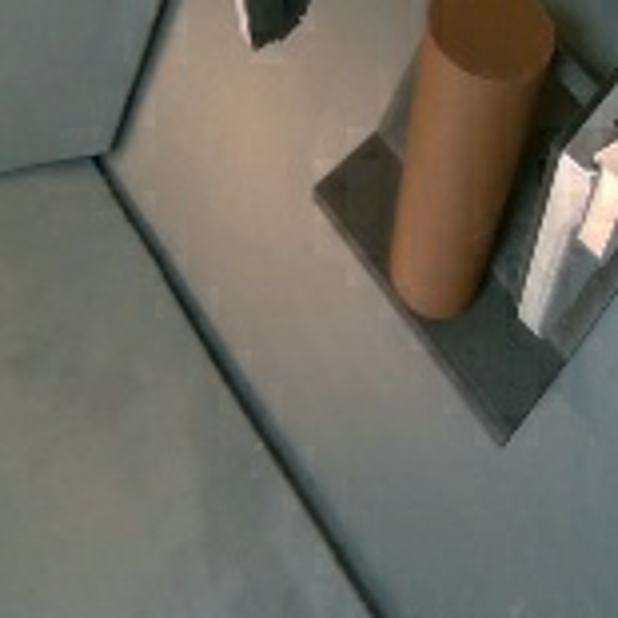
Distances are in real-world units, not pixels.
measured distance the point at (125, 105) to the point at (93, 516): 0.19 meters
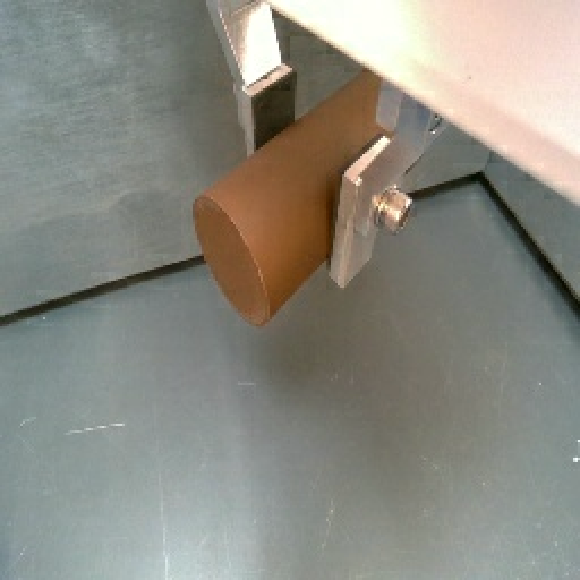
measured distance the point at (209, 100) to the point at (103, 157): 0.07 meters
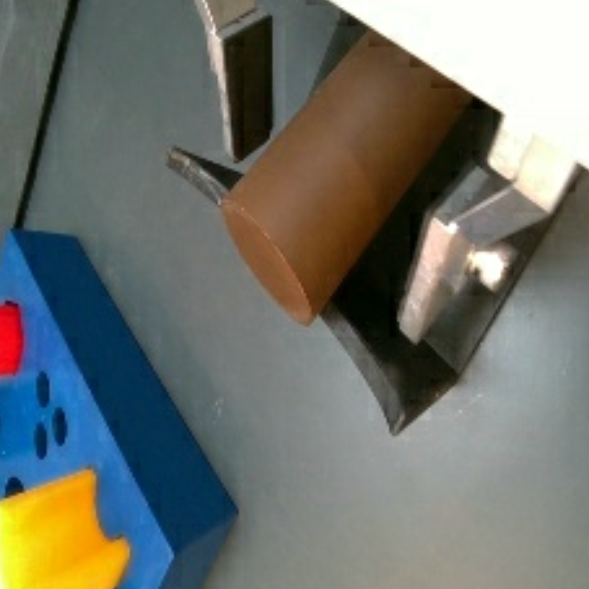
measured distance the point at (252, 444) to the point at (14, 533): 0.12 meters
